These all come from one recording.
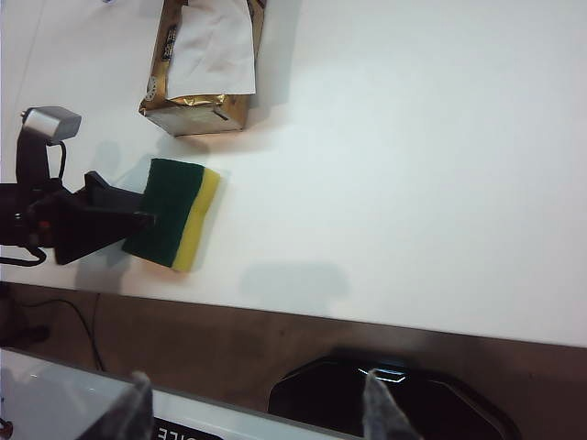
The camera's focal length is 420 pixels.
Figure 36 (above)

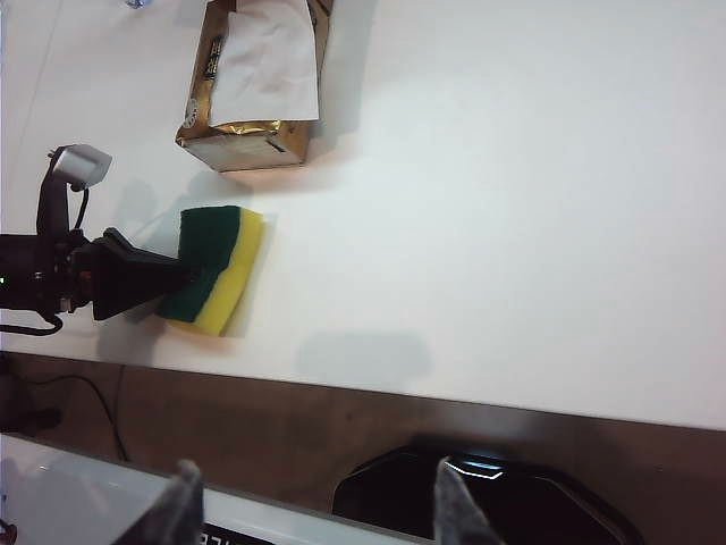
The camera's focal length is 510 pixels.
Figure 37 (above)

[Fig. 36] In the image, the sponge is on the left.
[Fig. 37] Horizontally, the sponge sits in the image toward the left.
